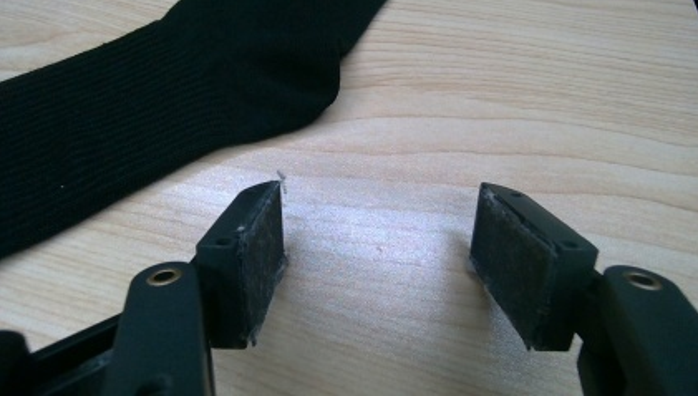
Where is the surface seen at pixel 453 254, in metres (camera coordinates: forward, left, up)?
(0.106, -0.031, -0.017)

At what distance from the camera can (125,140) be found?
0.12 m

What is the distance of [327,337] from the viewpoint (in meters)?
0.10

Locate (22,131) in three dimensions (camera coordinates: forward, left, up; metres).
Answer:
(0.121, 0.111, 0.023)

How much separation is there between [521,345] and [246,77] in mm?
125

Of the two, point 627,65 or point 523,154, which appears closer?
point 523,154

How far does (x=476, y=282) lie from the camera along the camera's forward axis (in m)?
0.10

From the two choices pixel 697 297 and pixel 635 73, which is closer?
pixel 697 297

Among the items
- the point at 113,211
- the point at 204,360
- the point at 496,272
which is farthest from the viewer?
the point at 113,211

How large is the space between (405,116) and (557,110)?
0.190ft

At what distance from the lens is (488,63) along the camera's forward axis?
146 mm

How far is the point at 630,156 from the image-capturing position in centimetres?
12.4

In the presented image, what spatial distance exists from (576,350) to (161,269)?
0.10 m

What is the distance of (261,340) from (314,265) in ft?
0.08

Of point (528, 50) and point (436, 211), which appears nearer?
point (436, 211)

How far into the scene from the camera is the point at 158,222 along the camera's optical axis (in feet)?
0.36

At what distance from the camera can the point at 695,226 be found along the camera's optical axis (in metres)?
0.11

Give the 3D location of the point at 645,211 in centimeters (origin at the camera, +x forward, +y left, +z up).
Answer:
(11.4, -9.4, -0.4)

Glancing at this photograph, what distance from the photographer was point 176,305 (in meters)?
0.06

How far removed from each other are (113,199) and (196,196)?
2.6cm

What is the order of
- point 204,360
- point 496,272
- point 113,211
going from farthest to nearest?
point 113,211 → point 496,272 → point 204,360

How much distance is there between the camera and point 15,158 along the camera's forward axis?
0.380 feet

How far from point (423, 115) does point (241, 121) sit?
6.6 cm
